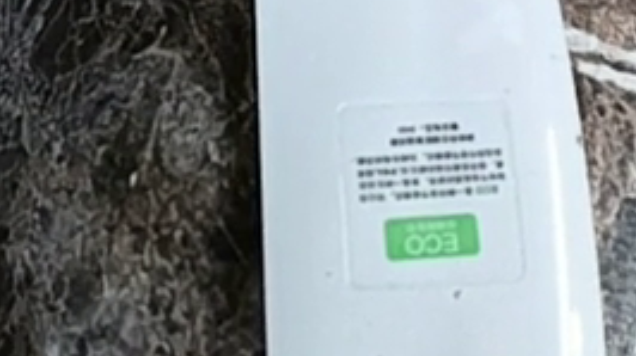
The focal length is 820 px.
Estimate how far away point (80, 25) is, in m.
0.161
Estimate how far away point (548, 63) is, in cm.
13.0
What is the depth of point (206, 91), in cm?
15.5
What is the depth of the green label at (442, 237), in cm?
13.5
